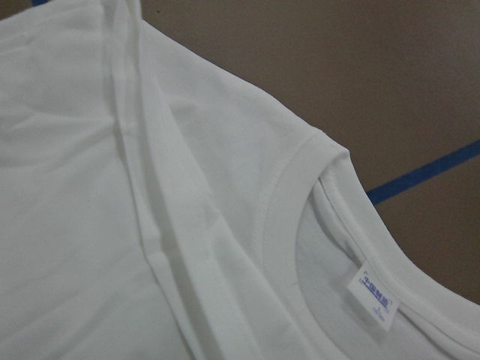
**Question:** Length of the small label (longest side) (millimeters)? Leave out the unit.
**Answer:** 31

